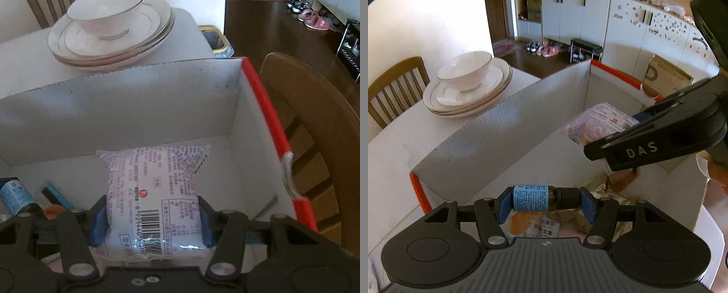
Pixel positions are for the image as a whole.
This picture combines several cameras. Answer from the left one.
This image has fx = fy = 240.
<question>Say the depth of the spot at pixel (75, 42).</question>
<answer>Around 31.5 centimeters</answer>
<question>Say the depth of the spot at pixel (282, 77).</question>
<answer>Around 31.9 centimeters</answer>
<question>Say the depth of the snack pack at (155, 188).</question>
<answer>Around 11.7 centimeters</answer>
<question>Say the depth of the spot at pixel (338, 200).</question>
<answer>Around 25.4 centimeters</answer>
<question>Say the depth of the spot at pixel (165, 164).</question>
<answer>Around 12.6 centimeters</answer>
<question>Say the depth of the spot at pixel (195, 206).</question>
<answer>Around 11.6 centimeters</answer>
